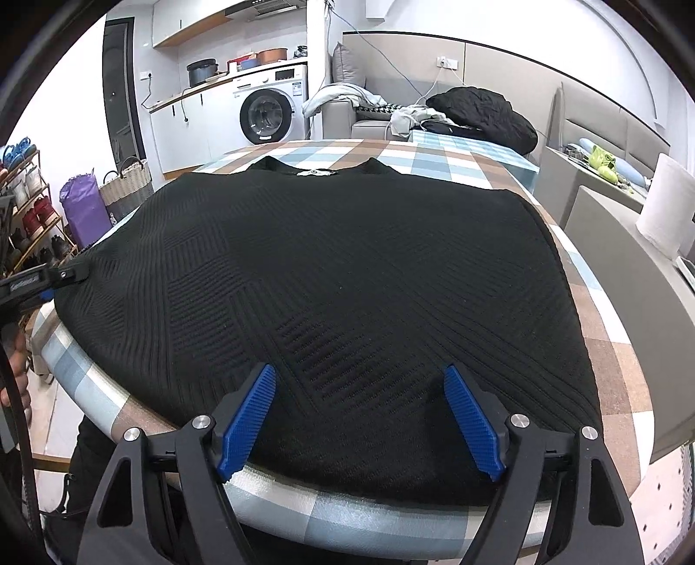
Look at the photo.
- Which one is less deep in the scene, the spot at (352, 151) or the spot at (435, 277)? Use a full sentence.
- Between the spot at (352, 151) and the spot at (435, 277), the one more in the foreground is the spot at (435, 277).
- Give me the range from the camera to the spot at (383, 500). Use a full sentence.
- In camera coordinates, the spot at (383, 500) has a depth of 89 mm.
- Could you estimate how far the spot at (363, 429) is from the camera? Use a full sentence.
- The distance from the camera to the spot at (363, 429) is 104 mm.
